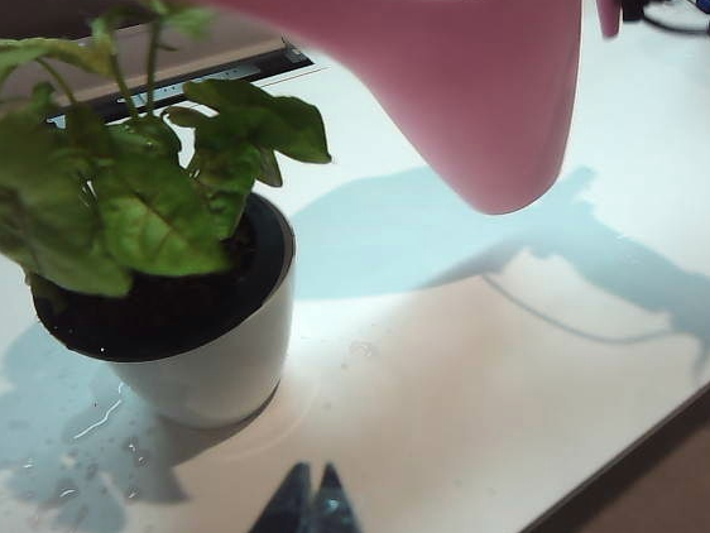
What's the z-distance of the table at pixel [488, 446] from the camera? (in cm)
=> Roughly 37.9cm
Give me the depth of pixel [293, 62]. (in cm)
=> Roughly 74.4cm
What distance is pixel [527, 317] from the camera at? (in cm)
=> Roughly 45.3cm
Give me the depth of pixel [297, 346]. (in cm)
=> Roughly 43.5cm
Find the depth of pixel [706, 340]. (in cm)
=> Roughly 43.7cm
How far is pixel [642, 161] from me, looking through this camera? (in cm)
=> Roughly 59.7cm
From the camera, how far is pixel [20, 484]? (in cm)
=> Roughly 36.5cm
